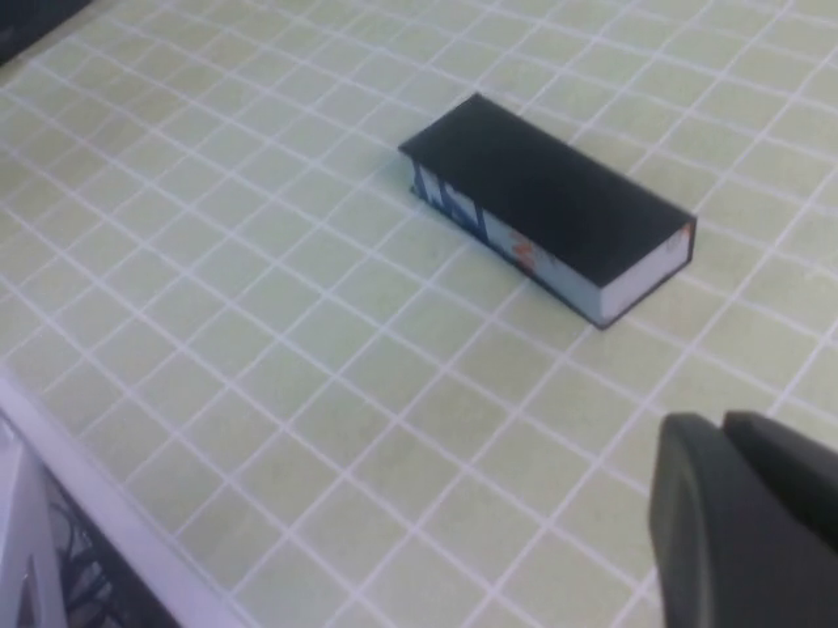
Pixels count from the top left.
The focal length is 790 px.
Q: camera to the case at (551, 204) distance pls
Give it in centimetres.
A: Approx. 43.8 cm
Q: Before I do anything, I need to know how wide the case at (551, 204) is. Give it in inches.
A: Approx. 2.9 in
